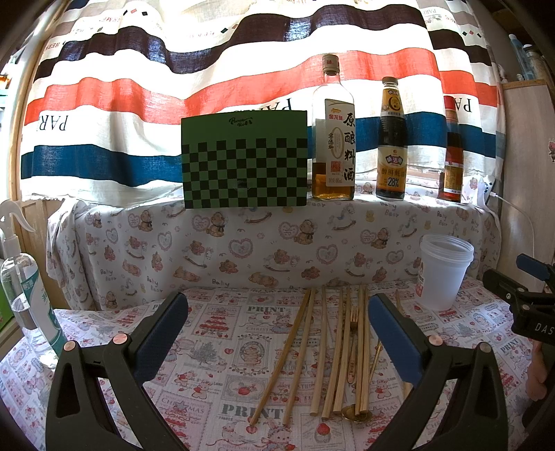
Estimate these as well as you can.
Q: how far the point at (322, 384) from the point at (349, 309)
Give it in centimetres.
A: ~13.7 cm
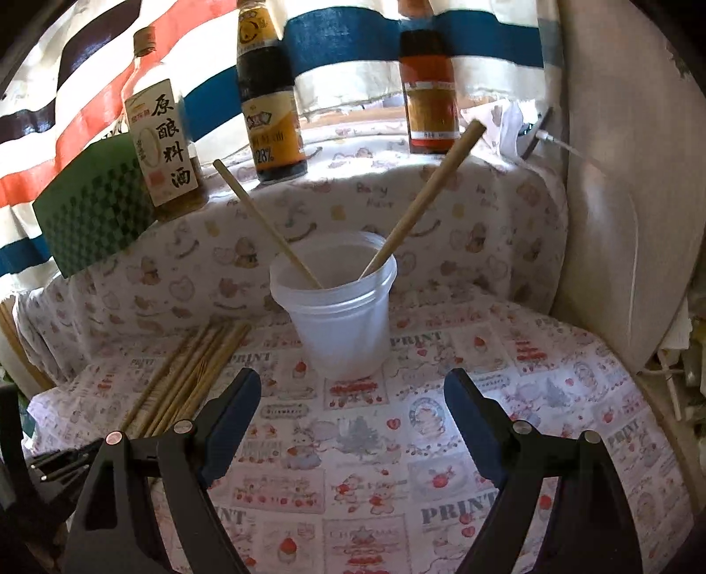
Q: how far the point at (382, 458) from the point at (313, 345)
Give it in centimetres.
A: ~10.2 cm
